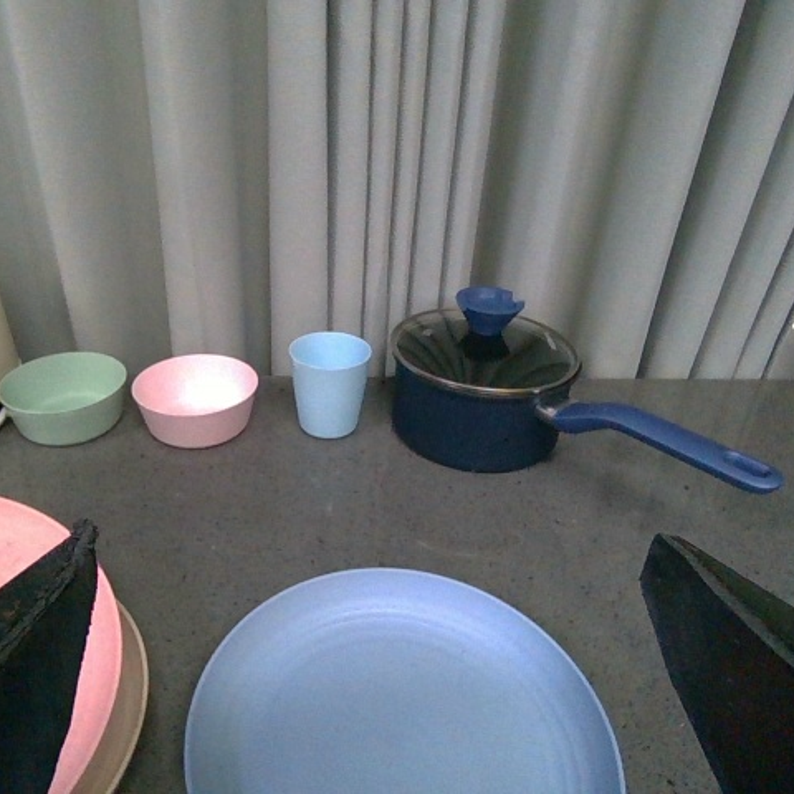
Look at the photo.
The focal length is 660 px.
Q1. If the gripper's shell got scuffed by the dark blue lidded saucepan, which side, right or left in the camera's view, would the scuff most likely be on?
A1. Right

Q2. Splitting the photo into two halves along a vertical line through the gripper, is the dark blue lidded saucepan found in the right or left part?
A2. Right

